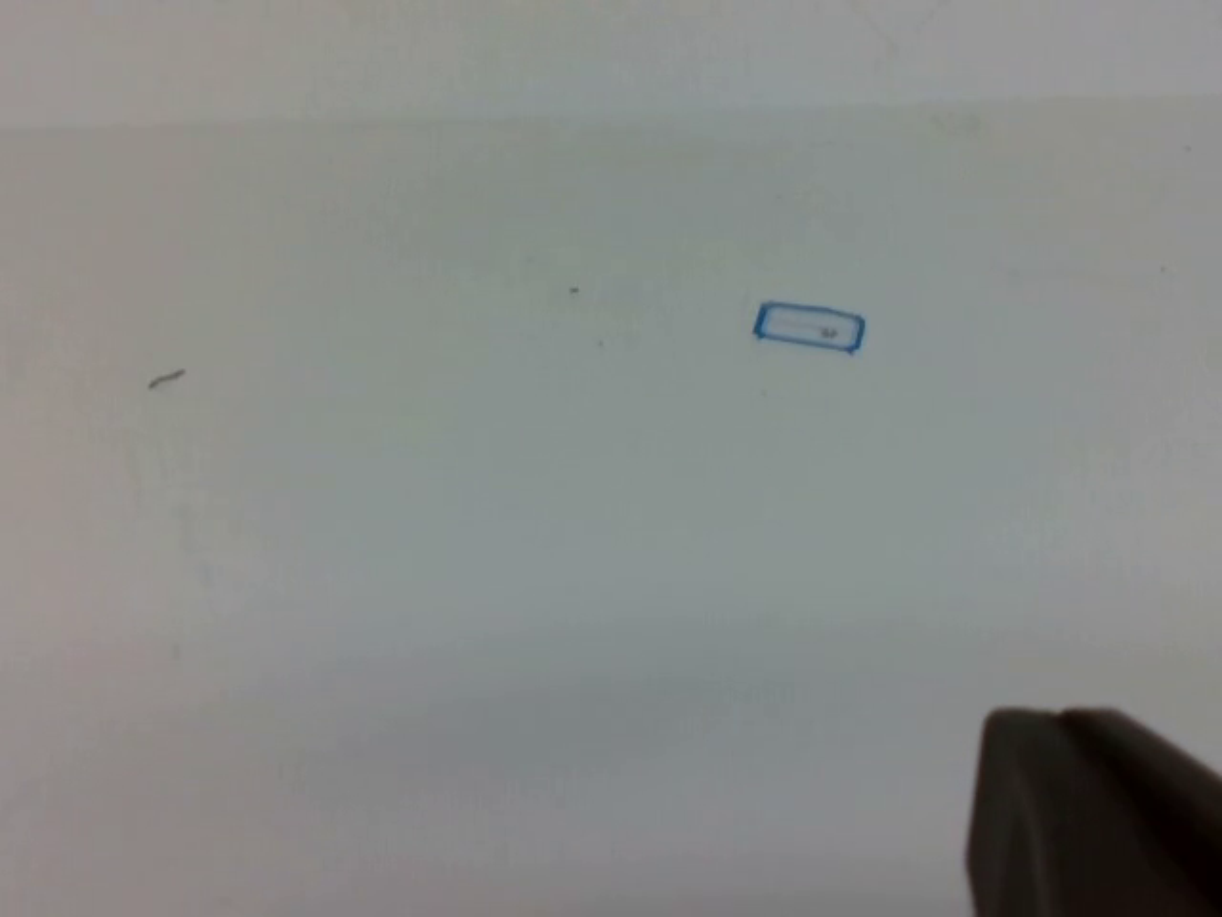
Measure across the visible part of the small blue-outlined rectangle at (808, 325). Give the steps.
True span ≈ 3.9 cm
Endpoints: (757, 317), (864, 335)
Span in pixels = √((864 - 757)² + (335 - 317)²) = 109 px
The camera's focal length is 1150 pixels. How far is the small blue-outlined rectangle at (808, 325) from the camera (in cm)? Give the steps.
Distance from the camera = focal length × true span / span in pixels = 1150 × 3.9 / 109 = 41.1 cm
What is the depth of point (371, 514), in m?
0.35
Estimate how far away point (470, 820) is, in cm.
27.2
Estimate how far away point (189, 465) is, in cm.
36.3
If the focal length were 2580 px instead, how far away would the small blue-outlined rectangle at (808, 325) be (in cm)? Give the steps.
Distance from the camera = focal length × true span / span in pixels = 2580 × 3.9 / 109 = 92.3 cm
